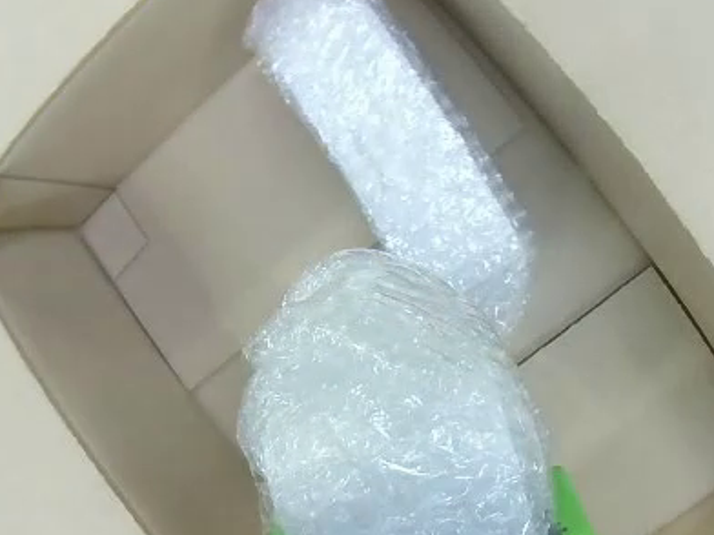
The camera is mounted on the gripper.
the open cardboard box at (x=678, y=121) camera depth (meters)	0.205
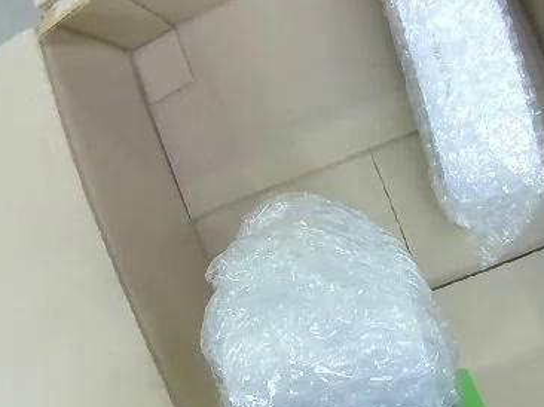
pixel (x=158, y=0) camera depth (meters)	0.302
